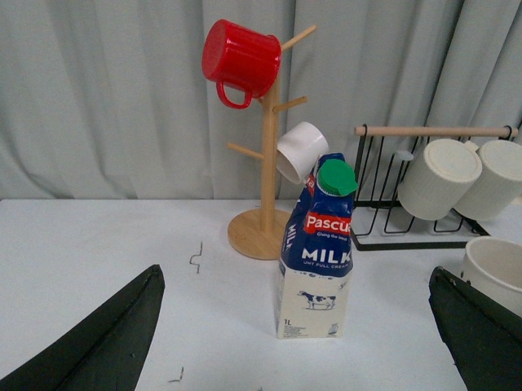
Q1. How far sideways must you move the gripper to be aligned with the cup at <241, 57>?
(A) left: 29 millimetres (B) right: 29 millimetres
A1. (A)

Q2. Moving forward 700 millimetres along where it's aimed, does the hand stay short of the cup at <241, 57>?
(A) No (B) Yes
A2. (A)

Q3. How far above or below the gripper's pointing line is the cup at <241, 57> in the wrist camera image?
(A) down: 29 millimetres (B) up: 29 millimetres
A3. (B)

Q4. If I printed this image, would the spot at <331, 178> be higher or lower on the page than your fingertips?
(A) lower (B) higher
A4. (B)

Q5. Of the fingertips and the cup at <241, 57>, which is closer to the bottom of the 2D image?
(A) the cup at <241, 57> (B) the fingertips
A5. (B)

